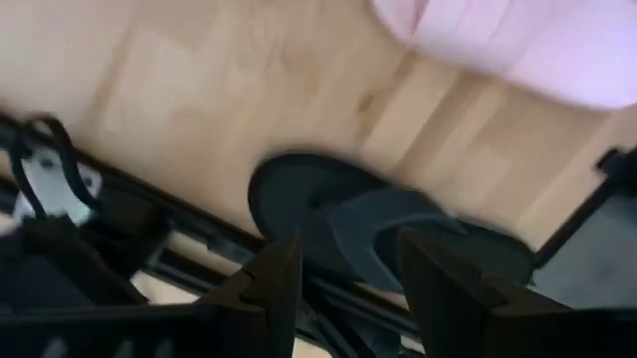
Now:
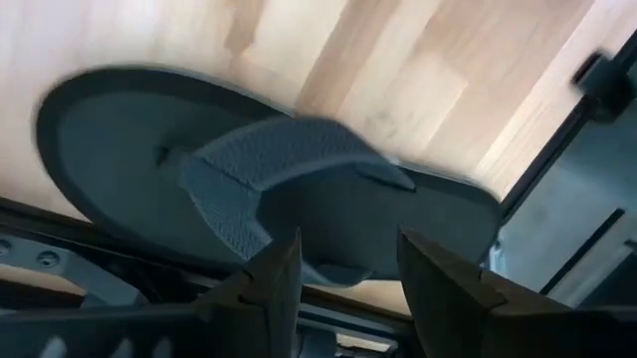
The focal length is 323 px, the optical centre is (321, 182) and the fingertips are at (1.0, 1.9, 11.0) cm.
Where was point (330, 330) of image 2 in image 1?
[395, 331]
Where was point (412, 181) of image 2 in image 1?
[466, 231]
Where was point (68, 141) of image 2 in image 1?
[264, 195]
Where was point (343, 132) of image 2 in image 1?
[422, 199]
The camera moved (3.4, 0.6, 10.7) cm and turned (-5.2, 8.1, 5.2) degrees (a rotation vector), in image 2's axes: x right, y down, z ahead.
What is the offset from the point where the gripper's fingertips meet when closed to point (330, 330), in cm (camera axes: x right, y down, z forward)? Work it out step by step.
Match in image 1: (395, 331)
Lens distortion: small
Corrected for the turn = (395, 331) rotated by (5.2, -8.1, -5.2) degrees = (357, 289)
Shift in y = 289 - 330 = -41 px
Pixels from centre = 289 - 182 = 107 px
Depth = (focal length · move down - pixels from centre · move ahead) / shift = (323 · 0.6 - 107 · 10.7) / (-41) = (193.8 - 1144.9) / (-41) = -951.1 / (-41) = 23.2 cm
Right of the camera = (x - centre x) · depth / focal length = (330 - 321) · 23.2 / 323 = 0.6 cm
Down from the camera = (y - centre y) · depth / focal length = (330 - 182) · 23.2 / 323 = 10.6 cm
From the fingertips = (right, down, depth) - fingertips = (0.6, 10.6, 23.2) - (1.0, 1.9, 11.0) = (-0.4, 8.7, 12.2) cm
Between the fingers? no
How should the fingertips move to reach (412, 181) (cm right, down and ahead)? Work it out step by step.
Match in image 1: (466, 231)
Lens distortion: small
Corrected for the turn = (466, 231) rotated by (5.2, -8.1, -5.2) degrees = (416, 189)
Shift in y = 189 - 181 = 8 px, too small to triangulate
Depth ≈ 20.1 cm
Right of the camera = (x - centre x) · depth / focal length = (412 - 321) · 20.1 / 323 = 5.7 cm
Down from the camera = (y - centre y) · depth / focal length = (181 - 182) · 20.1 / 323 = -0.1 cm
From the fingertips = (right, down, depth) - fingertips = (5.7, -0.1, 20.1) - (1.0, 1.9, 11.0) = (4.7, -2.0, 9.1) cm
Between the fingers? no
